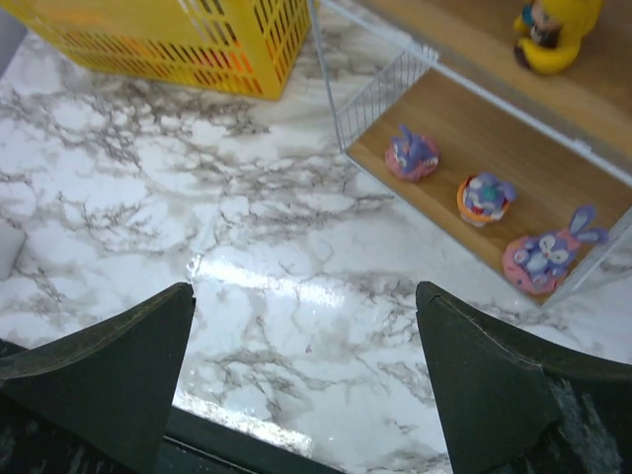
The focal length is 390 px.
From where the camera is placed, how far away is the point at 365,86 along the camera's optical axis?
544 mm

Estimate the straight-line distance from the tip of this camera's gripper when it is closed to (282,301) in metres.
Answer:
0.33

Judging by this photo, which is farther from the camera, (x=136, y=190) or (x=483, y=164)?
(x=136, y=190)

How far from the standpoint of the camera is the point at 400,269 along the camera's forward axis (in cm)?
45.6

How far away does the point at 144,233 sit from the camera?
0.54m

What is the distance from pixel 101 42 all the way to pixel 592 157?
2.019 ft

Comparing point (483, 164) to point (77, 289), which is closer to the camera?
point (483, 164)

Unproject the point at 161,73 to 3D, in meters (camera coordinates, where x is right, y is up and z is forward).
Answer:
(-0.239, 0.252, 0.584)

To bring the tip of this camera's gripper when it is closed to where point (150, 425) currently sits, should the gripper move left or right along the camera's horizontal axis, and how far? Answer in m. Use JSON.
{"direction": "left", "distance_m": 0.042}

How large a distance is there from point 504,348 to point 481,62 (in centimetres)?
20.8

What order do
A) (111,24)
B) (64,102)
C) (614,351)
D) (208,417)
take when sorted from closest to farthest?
(614,351)
(208,417)
(111,24)
(64,102)

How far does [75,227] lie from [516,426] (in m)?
0.63

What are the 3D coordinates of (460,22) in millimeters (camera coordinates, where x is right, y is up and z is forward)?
(91, 139, 245)

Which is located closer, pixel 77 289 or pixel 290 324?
pixel 290 324

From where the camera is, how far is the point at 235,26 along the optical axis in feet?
1.36

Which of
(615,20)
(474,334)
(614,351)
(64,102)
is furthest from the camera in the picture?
(64,102)

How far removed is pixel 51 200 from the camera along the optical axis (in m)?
0.59

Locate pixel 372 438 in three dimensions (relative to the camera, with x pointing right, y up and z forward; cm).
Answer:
(5.7, -21.1, 40.7)

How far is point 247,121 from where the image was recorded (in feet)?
1.85

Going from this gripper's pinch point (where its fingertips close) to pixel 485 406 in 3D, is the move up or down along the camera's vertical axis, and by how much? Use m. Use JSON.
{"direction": "down", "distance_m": 0.018}

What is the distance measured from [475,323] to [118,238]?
55.1cm

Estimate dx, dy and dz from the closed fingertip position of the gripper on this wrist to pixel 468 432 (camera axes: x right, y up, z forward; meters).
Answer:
(0.044, -0.029, -0.053)

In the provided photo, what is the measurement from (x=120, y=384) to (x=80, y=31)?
23.90 inches

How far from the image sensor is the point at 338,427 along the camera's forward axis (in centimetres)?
41.6

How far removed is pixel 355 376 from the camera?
42.9 centimetres

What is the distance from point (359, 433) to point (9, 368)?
15.66 inches

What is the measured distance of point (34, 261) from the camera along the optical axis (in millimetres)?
559
